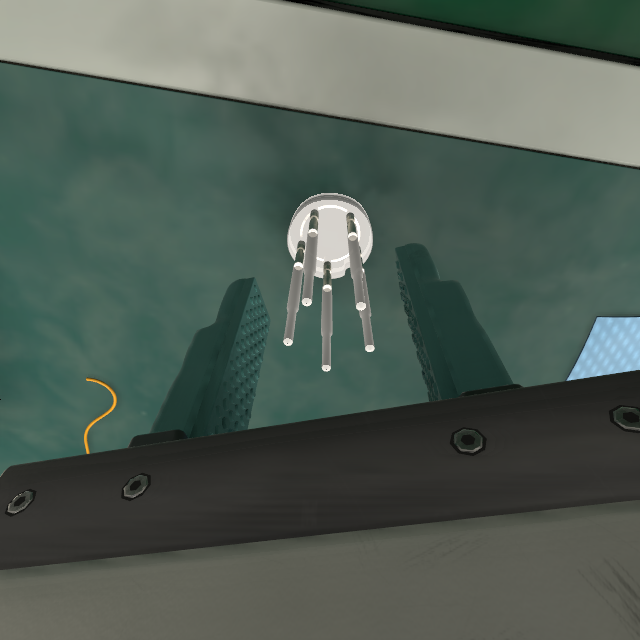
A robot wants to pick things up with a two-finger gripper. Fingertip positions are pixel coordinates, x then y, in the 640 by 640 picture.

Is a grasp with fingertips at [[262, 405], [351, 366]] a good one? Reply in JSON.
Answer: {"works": false, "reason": "misses"}

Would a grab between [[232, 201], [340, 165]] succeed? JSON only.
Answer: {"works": false, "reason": "misses"}

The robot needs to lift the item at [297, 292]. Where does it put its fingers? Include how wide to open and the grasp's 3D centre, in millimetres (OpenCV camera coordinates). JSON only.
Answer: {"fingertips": [[258, 283], [389, 282]], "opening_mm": 47, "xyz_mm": [1, -13, 150]}

